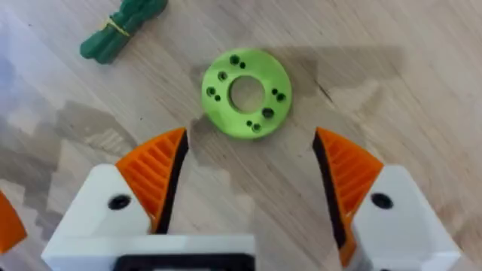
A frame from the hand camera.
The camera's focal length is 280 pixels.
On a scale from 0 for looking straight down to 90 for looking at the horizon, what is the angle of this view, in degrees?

13

